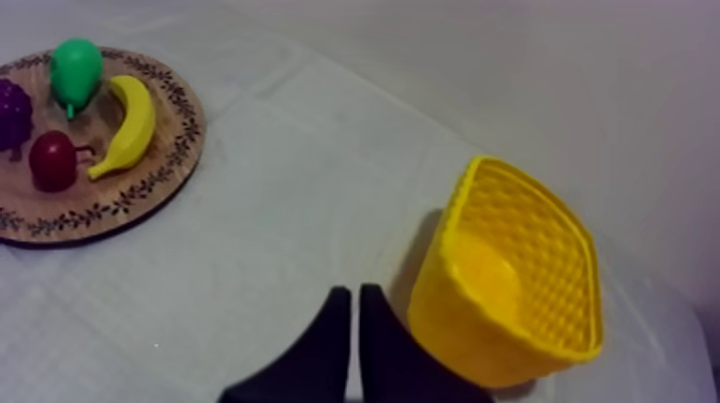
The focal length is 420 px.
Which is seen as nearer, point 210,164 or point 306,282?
point 306,282

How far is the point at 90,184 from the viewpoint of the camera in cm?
31.3

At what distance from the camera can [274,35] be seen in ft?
2.057

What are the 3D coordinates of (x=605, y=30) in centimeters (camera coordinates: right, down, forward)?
(33.7, -24.8, 49.3)

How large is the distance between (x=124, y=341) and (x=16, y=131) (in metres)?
0.232

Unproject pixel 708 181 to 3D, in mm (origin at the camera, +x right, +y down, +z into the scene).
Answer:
(580, -37, 543)

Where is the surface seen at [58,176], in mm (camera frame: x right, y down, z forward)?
(-266, -23, 282)

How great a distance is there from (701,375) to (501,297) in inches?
19.06

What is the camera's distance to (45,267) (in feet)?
0.842

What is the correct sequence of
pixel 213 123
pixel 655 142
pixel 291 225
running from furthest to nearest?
pixel 655 142, pixel 213 123, pixel 291 225

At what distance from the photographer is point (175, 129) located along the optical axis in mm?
393

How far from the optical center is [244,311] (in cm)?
31.8

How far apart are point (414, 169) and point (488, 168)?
0.409ft

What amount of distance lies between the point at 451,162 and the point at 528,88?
0.167 metres

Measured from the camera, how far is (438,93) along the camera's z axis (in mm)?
628

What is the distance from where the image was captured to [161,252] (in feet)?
1.043

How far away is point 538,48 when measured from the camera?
1.784 ft

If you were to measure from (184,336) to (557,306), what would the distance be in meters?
0.361

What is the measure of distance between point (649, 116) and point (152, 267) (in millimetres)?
679

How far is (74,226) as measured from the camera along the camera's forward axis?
28.0cm

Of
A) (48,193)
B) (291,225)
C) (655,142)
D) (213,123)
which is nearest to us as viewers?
(48,193)

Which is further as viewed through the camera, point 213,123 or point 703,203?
point 703,203

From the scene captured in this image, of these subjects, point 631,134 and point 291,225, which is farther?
point 631,134
